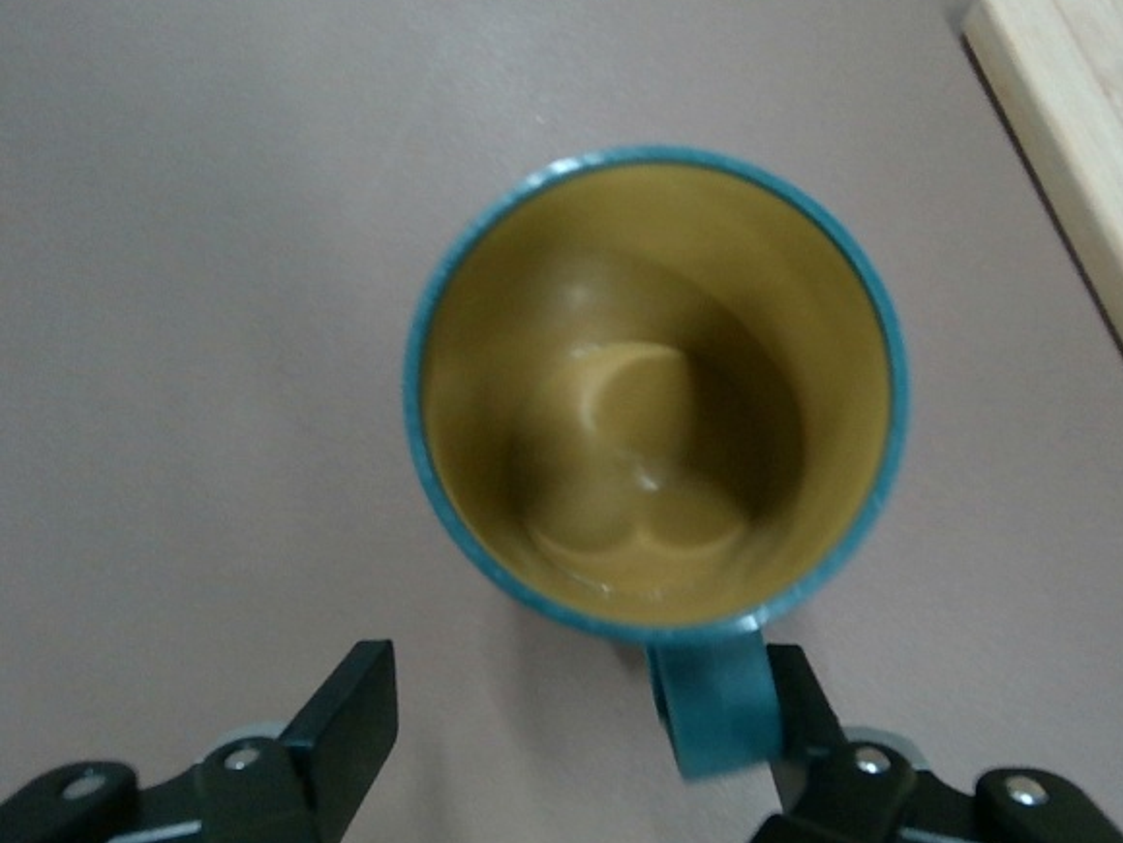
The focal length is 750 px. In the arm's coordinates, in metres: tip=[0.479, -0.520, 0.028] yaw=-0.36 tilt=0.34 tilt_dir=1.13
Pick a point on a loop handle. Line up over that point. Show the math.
Loop handle: pixel (707, 704)
Spot straight below the gripper: (584, 680)
Error right in the picture ≈ 0.023 m
Error up in the picture ≈ 0.003 m
Picture right, in the arm's axes = (cos(yaw), sin(yaw)) = (cos(-0.36), sin(-0.36)) = (0.936, -0.352)
Picture up, in the arm's axes = (-sin(yaw), cos(yaw)) = (0.352, 0.936)
Move = error right × picture right + error up × picture up = 0.023 × (0.936, -0.352) + 0.003 × (0.352, 0.936) = (0.023, -0.005) m
New position = tip + move = (0.479, -0.520) + (0.023, -0.005) = (0.502, -0.525) m
Length of the move = √(0.023² + (-0.005)²) = 0.024 m
Lined up already (within 0.02 m)? 0.024 ≥ 0.02, so no
